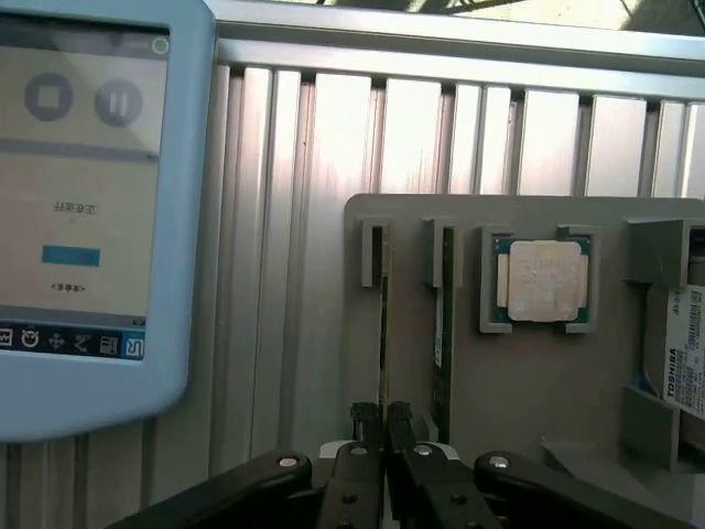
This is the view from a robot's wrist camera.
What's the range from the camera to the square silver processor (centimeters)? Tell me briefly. Estimated at 23 centimeters.
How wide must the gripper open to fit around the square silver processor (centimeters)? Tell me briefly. The square silver processor: about 5 centimeters.
